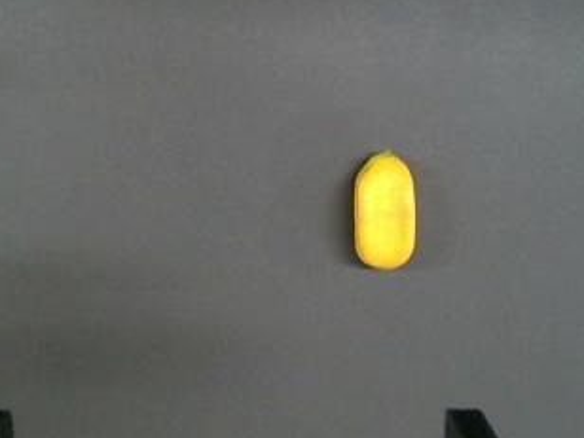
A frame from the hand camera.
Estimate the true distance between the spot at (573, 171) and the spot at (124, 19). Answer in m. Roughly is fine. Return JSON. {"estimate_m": 0.37}
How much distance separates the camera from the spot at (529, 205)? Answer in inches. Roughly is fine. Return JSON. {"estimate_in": 23}
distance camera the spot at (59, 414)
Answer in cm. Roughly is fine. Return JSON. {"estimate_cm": 59}
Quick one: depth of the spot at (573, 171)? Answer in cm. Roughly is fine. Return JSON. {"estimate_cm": 58}
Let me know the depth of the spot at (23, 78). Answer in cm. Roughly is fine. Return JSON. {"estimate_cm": 55}
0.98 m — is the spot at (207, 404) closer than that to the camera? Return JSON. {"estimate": true}
